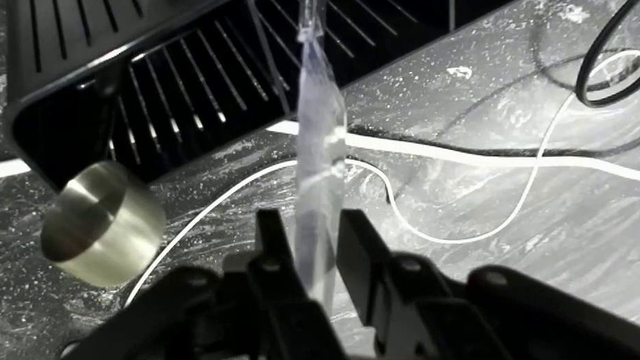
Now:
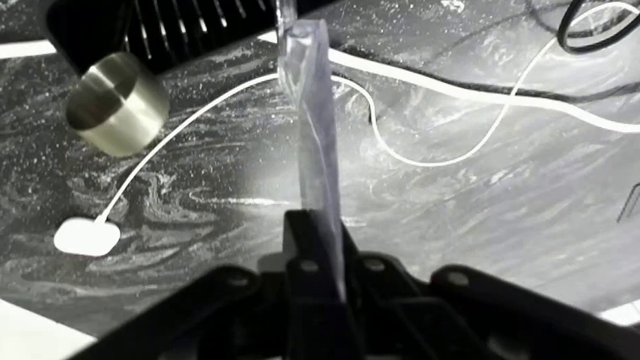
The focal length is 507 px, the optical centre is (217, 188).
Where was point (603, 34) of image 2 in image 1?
[621, 84]
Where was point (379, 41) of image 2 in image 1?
[386, 117]
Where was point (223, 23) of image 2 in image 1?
[221, 117]
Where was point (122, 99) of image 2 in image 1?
[109, 215]
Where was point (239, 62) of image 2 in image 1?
[240, 156]
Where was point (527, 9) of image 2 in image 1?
[538, 67]
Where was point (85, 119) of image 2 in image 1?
[65, 245]
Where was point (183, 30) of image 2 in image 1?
[176, 129]
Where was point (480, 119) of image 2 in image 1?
[504, 186]
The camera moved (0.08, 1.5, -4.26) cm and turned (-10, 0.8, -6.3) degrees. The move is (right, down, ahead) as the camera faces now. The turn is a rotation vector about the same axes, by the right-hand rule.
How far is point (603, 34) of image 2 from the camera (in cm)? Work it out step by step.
In image 1: (621, 84)
Lens distortion: small
With the camera's turn undone = (621, 84) rotated by (10, -0.8, 6.3) degrees = (641, 37)
Parallax in x = 641 − 603 = 38 px
Pixels from centre = 641 − 217 = 424 px
Depth = (focal length × move right − pixels from centre × move ahead) ÷ parallax = (507 × 0.08 − 424 × (-4.26)) ÷ 38 = (40.56 − (-1806.24)) ÷ 38 = 1846.8 ÷ 38 = 48.6 cm
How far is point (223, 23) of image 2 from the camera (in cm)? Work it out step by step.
In image 1: (221, 117)
Lens distortion: small
With the camera's turn undone = (221, 117) rotated by (10, -0.8, 6.3) degrees = (227, 24)
Parallax in x = 227 − 223 = 4 px, too small to triangulate
Depth by eye ≈ 25.1 cm
